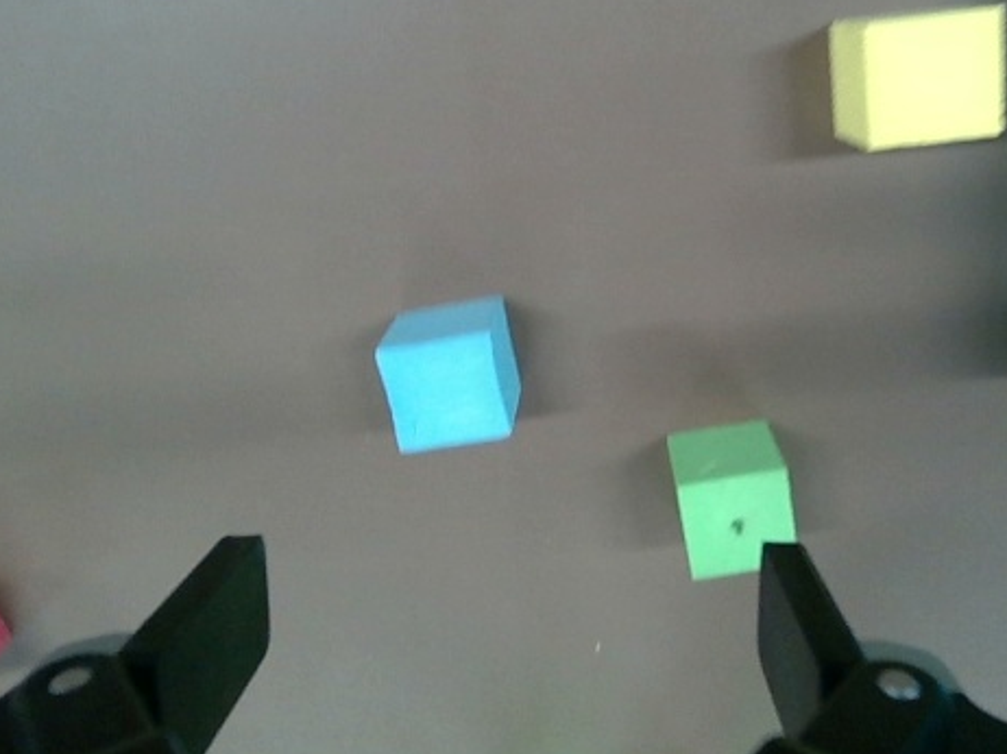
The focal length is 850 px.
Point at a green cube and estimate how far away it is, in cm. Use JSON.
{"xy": [729, 467], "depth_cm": 46.7}
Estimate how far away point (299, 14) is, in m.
0.447
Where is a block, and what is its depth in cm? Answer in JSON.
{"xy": [916, 77], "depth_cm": 39.3}
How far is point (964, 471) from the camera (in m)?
0.518
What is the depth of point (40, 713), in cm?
9.9
